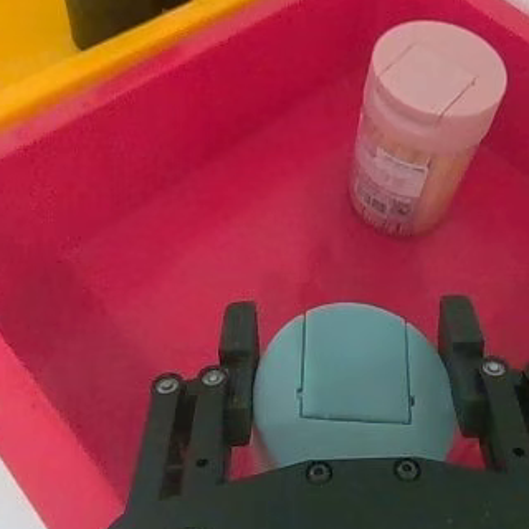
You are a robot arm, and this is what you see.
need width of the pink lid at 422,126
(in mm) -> 46 millimetres
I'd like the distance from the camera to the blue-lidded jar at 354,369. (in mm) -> 148 millimetres
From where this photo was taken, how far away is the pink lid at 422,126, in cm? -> 22.6 centimetres
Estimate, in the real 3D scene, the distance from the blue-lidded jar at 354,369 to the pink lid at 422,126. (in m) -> 0.103 metres
